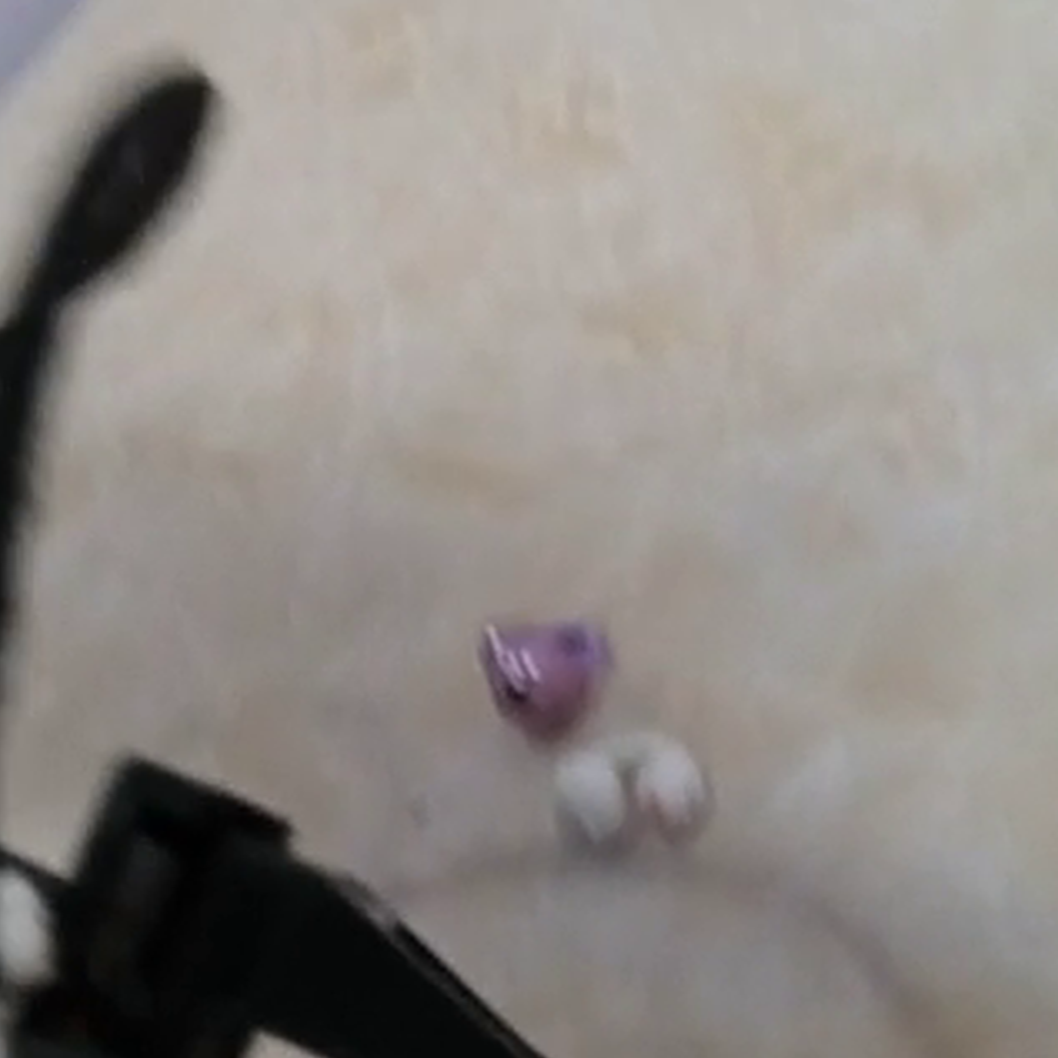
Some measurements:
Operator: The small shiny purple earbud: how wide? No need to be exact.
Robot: 1 in
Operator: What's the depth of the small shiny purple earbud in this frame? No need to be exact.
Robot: 13 in
